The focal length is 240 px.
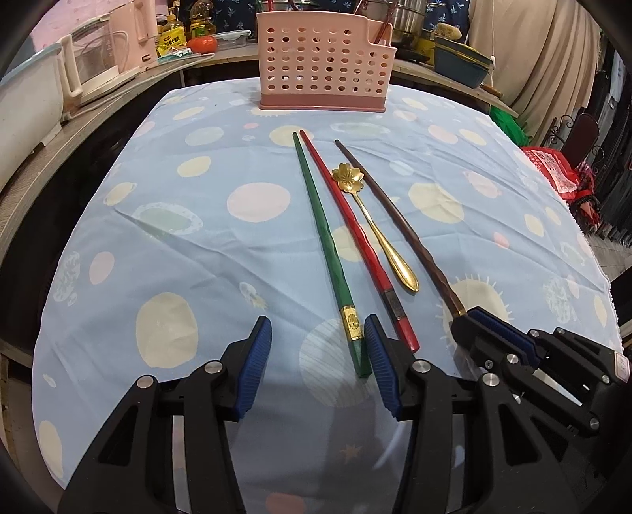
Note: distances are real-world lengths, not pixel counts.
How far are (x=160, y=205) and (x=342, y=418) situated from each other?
0.203 m

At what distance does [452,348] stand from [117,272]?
0.764 feet

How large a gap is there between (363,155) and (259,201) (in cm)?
11.6

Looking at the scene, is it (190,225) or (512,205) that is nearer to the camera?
(190,225)

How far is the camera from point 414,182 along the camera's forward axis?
0.208 meters

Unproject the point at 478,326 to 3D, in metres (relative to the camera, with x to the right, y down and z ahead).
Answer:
(0.089, 0.038, 0.108)

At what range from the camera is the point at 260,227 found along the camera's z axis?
0.165 meters

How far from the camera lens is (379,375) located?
92mm

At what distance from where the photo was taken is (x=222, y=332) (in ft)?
0.401

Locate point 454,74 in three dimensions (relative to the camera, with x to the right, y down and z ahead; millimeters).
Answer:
(464, -615, 545)

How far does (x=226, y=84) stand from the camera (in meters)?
0.378

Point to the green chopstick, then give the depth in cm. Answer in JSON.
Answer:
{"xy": [324, 241], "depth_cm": 16.0}

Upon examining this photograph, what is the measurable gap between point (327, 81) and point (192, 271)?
0.944ft

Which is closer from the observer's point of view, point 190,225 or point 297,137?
point 190,225

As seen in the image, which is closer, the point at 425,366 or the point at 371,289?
the point at 425,366

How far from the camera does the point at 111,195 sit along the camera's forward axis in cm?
18.1

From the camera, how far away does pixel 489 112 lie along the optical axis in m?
0.664

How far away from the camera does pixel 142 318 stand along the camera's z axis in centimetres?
11.9
